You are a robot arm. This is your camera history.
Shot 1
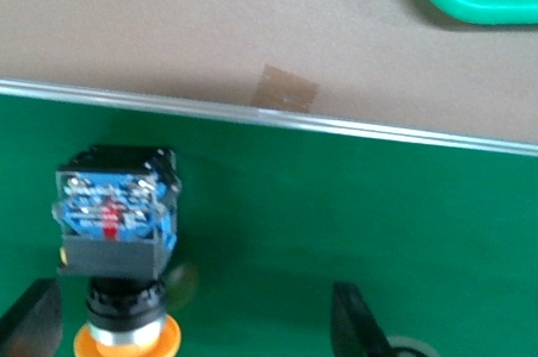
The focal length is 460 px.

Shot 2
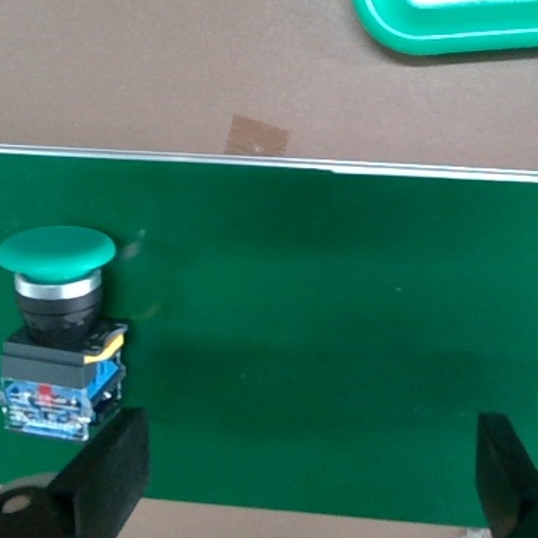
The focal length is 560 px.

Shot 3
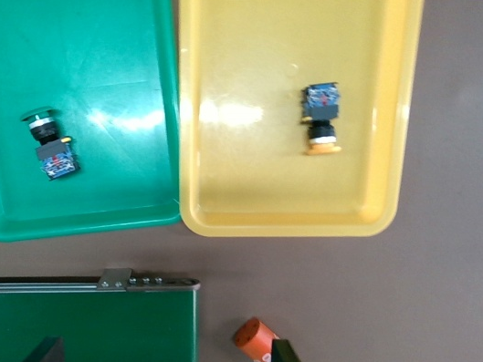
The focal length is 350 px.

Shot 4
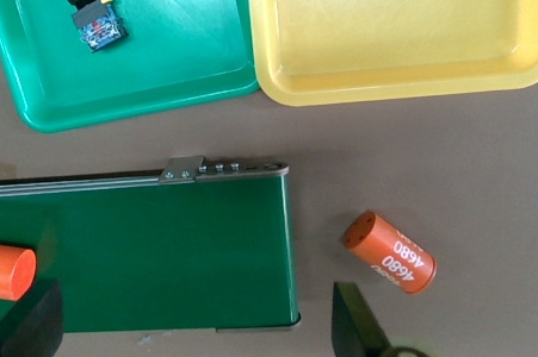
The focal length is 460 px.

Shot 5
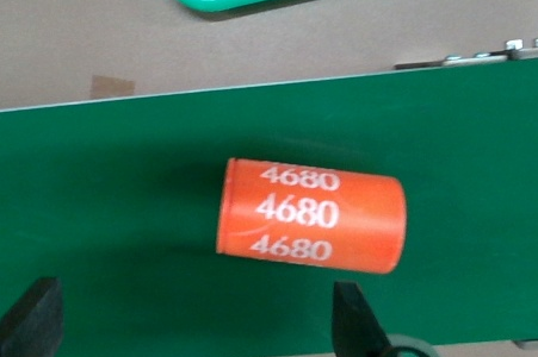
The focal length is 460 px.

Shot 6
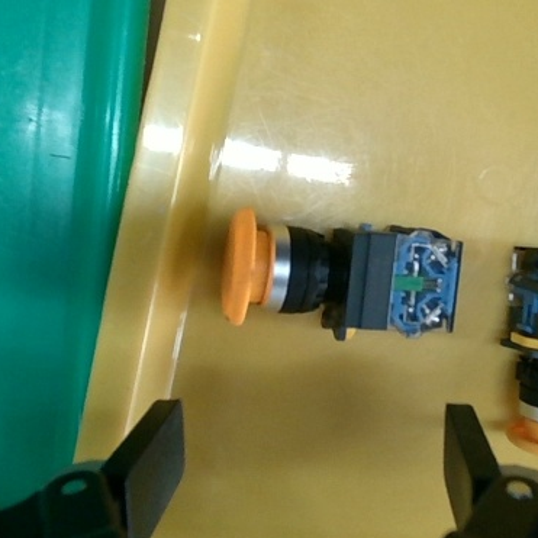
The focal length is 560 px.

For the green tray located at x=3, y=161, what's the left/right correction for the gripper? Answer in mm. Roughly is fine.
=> Left: 104 millimetres
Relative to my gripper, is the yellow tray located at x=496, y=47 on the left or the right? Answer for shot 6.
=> Right
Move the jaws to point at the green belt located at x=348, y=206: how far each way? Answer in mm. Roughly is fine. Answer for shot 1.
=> Right: 54 millimetres, up: 29 millimetres
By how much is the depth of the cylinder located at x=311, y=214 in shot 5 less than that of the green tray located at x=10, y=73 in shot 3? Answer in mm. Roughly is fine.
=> 234 millimetres
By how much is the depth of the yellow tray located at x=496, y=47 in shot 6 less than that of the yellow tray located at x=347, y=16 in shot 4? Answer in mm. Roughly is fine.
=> 201 millimetres
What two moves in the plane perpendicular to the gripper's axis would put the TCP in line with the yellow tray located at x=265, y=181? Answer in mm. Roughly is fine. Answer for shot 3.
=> Right: 102 millimetres, up: 74 millimetres
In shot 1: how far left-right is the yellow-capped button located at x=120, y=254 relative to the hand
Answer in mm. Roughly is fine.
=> Left: 26 millimetres
